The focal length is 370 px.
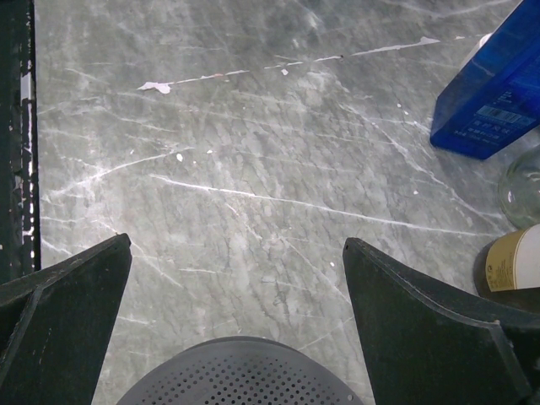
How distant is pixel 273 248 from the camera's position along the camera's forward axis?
1.069 feet

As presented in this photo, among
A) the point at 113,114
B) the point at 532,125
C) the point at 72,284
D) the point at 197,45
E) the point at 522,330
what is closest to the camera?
the point at 522,330

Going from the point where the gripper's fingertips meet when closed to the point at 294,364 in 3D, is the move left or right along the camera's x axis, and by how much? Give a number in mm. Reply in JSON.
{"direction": "right", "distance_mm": 30}

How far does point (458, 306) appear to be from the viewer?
8.0 centimetres

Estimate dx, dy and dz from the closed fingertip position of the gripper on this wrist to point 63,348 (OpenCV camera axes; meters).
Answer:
(-0.041, 0.022, -0.053)

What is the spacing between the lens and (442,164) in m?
0.36

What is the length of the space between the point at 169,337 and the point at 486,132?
1.052 feet

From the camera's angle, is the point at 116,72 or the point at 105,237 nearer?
the point at 105,237

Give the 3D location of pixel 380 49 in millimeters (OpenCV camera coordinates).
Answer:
(118, -165, 400)

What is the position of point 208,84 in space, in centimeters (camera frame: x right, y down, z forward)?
(-6.3, -12.1, 37.2)

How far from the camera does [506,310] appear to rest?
0.261ft

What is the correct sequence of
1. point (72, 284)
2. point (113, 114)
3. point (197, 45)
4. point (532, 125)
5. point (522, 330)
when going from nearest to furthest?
point (522, 330), point (72, 284), point (532, 125), point (113, 114), point (197, 45)

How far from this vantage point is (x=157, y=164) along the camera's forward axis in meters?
0.34

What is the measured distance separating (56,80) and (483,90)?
15.46 inches

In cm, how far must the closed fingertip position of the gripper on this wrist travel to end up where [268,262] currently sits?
17.7

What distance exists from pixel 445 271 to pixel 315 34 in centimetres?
27.5

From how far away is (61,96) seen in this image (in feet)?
1.17

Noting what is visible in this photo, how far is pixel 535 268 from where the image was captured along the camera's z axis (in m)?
0.26

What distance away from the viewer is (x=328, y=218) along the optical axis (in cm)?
33.8

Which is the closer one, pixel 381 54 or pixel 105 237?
pixel 105 237

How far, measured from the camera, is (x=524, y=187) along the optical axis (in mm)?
361

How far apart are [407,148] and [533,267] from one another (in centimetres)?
15.2

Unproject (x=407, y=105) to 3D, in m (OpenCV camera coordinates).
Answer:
(0.140, -0.100, 0.381)

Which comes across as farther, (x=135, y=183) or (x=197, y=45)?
(x=197, y=45)

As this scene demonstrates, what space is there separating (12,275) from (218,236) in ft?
0.59

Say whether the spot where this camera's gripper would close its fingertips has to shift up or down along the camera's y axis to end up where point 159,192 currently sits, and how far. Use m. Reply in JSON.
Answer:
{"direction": "up", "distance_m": 0.027}

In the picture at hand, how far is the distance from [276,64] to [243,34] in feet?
0.17
